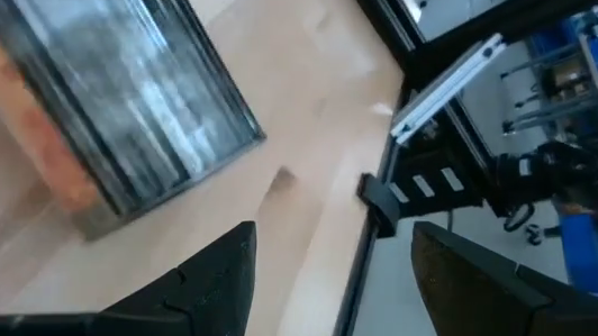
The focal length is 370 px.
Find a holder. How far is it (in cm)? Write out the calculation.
Location: (126, 98)
Edges: (3, 120), (193, 11)
Size in pixels = sqrt((193 - 3)^2 + (120 - 11)^2) = 219 px
Real size ≈ 6.7 cm
Depth = focal length * real size / size in pixels = 370 * 6.7 / 219 = 11.3 cm
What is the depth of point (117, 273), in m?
0.153
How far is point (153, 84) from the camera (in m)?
0.109
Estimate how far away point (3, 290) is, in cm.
12.6
